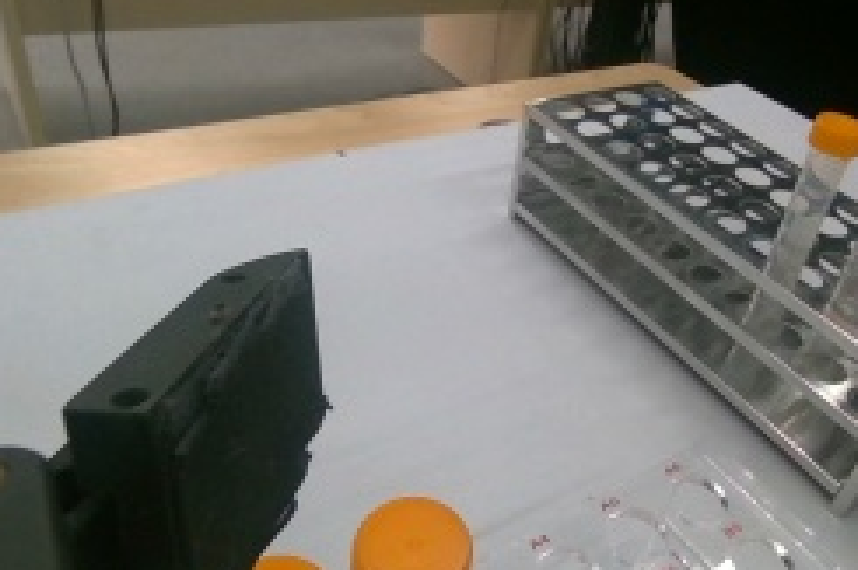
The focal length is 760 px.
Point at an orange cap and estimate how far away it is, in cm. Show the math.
Pixel: (411, 540)
Opposite edges: (351, 564), (471, 564)
Size in the image = 471 - 351 = 120 px
Physical size ≈ 2.0 cm
Depth = focal length * physical size / size in the image = 760 * 2.0 / 120 = 12.7 cm
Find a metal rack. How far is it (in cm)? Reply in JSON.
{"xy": [649, 187], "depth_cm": 35.8}
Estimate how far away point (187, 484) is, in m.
0.065
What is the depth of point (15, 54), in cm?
137.9
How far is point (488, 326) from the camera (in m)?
0.369
